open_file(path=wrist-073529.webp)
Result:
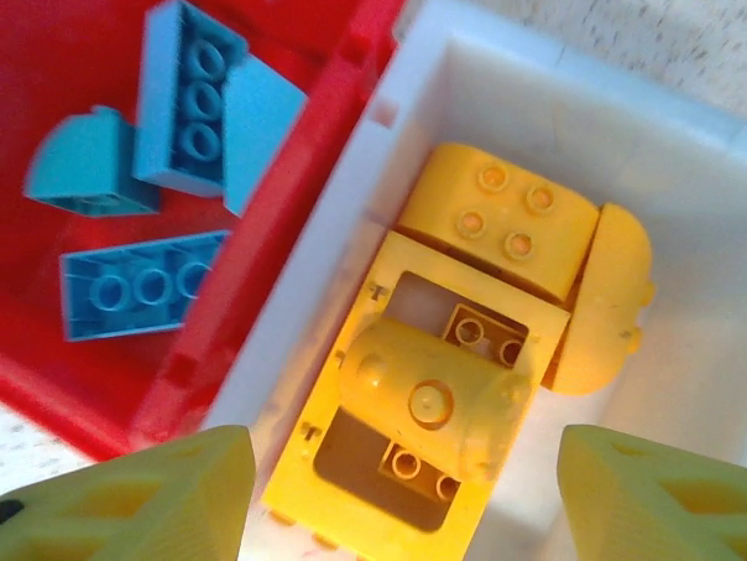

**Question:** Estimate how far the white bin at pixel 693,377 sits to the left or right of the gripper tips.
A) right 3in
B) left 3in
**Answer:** A

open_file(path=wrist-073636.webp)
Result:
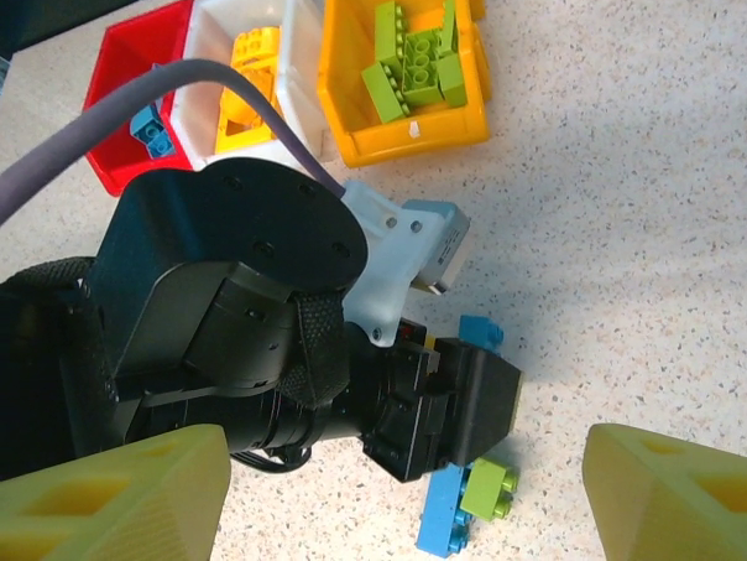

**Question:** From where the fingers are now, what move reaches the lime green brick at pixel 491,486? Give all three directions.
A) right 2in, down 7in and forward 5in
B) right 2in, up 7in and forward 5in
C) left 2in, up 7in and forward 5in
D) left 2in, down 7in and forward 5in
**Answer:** A

